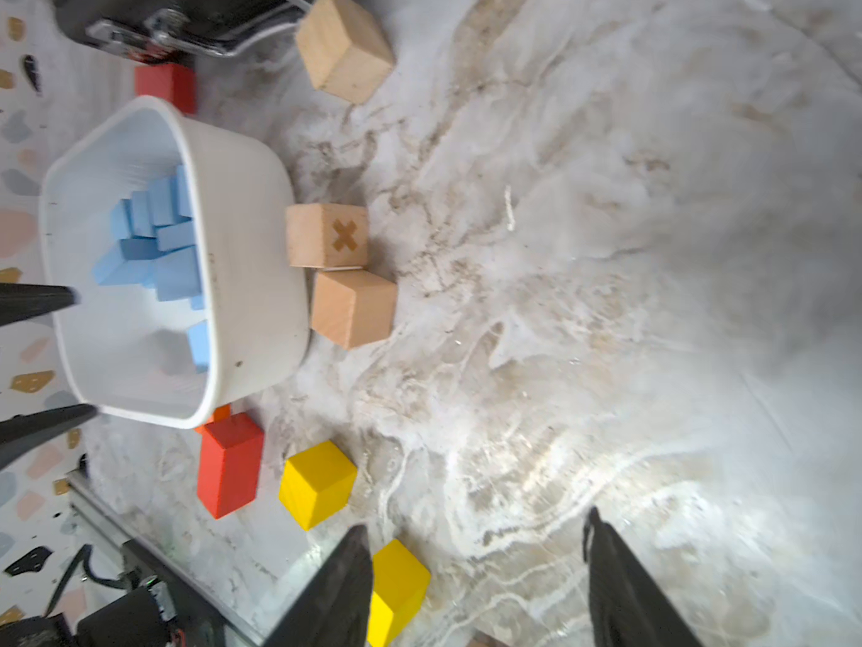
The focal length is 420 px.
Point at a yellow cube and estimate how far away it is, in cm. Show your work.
Location: (320, 472)
Edges: (295, 455), (338, 509)
Apparent size = √((338 − 295)² + (509 − 455)²) = 69 px
True size ≈ 4.0 cm
Distance from the camera = focal length × true size / apparent size = 420 × 4.0 / 69 = 24.3 cm
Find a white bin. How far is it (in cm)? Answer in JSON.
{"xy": [123, 343], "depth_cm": 36.3}
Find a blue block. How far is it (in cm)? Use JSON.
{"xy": [177, 275], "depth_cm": 28.3}
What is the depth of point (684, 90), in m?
0.145
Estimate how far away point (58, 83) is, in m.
0.456
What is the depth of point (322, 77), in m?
0.196
